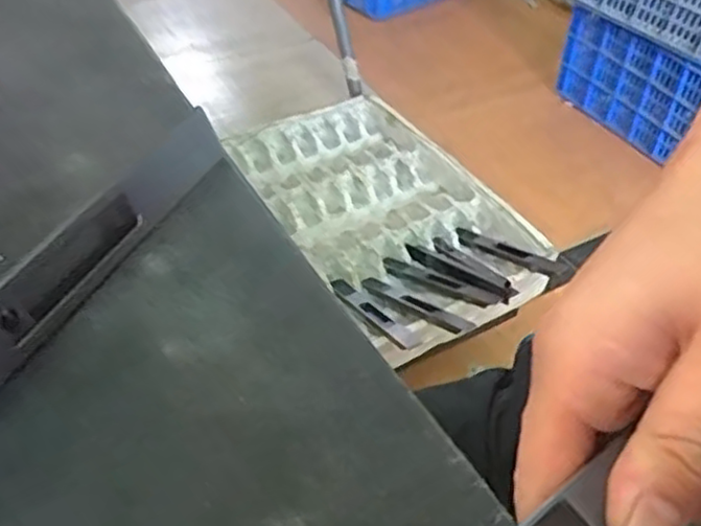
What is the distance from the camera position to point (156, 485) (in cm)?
23.0

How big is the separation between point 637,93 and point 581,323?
1.506m

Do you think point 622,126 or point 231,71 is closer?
point 622,126

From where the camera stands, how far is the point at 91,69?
1.312 feet

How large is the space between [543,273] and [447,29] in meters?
1.083

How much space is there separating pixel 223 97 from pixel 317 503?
162.1cm

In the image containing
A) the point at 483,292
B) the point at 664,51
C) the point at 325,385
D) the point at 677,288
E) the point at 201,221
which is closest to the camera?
the point at 677,288

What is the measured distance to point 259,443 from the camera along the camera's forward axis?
0.240 m

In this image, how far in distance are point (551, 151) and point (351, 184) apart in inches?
24.48

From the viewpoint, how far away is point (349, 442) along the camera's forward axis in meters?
0.242

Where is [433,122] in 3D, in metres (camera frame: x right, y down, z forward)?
(0.196, -0.329, 1.724)

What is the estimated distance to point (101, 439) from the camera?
24.1cm

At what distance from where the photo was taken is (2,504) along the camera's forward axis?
0.734 ft

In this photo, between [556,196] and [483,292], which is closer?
[483,292]

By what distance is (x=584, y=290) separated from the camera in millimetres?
203

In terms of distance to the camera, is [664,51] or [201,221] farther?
[664,51]

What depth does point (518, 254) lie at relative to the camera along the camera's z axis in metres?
1.084

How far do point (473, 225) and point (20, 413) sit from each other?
3.088 feet

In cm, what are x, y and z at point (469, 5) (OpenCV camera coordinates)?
(32.8, -70.3, 201.2)

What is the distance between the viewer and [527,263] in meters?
1.060

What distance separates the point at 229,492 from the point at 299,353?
0.059 m

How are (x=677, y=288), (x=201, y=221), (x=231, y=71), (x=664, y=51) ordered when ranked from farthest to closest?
(x=231, y=71), (x=664, y=51), (x=201, y=221), (x=677, y=288)

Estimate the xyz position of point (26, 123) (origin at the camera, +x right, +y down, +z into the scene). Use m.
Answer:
(-0.157, -0.067, 0.365)
